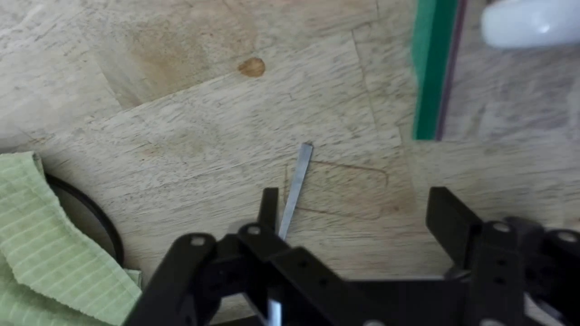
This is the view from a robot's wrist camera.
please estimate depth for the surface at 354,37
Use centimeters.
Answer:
The depth is 19.1 cm.
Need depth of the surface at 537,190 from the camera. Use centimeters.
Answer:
20.8 cm, roughly.
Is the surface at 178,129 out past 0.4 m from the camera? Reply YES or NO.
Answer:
NO
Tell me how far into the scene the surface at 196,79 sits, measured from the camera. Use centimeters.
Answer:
The depth is 22.0 cm.
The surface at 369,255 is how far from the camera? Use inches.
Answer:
The camera is 9.9 in from the surface at 369,255.
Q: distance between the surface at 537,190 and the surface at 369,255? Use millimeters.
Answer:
I get 117 mm.
